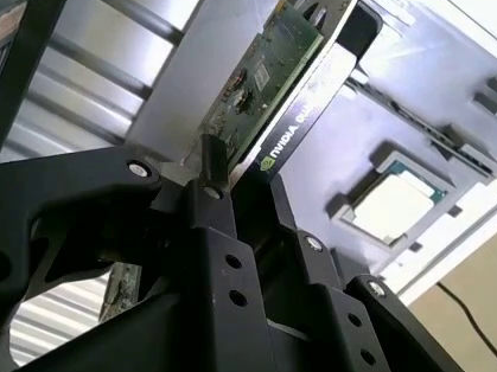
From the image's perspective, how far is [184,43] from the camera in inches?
10.44

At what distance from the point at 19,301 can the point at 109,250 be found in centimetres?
4.2

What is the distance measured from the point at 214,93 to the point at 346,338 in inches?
8.52

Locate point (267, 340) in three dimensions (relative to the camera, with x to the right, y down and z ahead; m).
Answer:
(0.003, 0.025, 0.074)

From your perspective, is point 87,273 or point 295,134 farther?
point 295,134

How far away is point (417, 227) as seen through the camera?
34.5 centimetres

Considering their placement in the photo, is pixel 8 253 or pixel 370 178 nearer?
pixel 8 253

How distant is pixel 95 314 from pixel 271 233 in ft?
1.01

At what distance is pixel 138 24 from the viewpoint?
262 mm

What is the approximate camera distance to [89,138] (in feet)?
0.98

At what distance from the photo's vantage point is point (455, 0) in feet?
0.87

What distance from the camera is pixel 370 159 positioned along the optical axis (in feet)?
1.02

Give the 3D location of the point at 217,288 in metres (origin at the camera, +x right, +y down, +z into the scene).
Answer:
(-0.005, 0.017, 0.080)

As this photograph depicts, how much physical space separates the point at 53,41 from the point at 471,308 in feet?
5.55

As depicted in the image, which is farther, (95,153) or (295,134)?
(295,134)

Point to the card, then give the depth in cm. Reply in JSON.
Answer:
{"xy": [268, 87], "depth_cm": 13.7}

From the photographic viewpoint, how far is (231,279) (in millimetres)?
84

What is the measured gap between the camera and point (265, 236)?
5.18 inches
